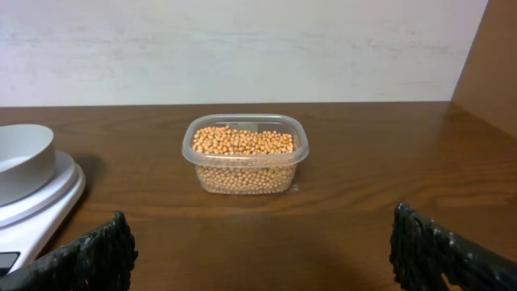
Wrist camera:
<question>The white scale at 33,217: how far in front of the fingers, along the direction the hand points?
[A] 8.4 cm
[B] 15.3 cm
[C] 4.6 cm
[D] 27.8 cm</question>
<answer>B</answer>
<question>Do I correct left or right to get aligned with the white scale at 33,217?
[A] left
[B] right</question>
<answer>A</answer>
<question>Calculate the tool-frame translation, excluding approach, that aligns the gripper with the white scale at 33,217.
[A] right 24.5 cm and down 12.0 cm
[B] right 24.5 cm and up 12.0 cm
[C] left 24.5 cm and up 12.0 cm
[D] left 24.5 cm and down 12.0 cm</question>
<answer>D</answer>
